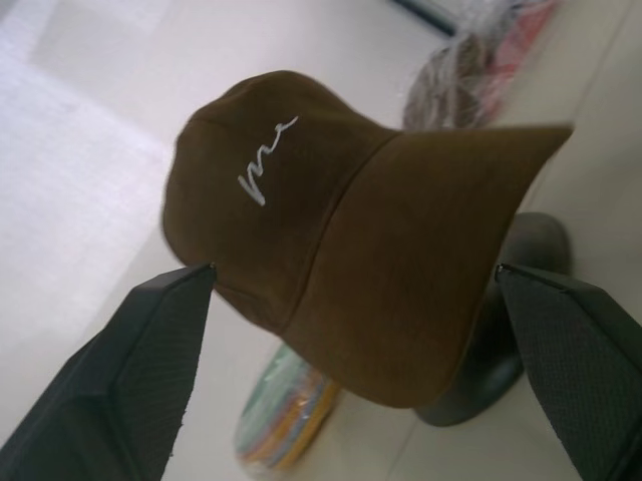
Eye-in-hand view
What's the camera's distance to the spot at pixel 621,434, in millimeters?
I'd say 63mm.
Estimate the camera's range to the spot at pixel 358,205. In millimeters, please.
175mm.
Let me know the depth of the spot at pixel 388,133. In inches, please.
It's 8.2in away.
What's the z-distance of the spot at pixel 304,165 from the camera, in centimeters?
Depth: 19.4cm.
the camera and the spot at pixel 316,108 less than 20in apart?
Yes.
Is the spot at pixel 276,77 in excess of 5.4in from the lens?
Yes.
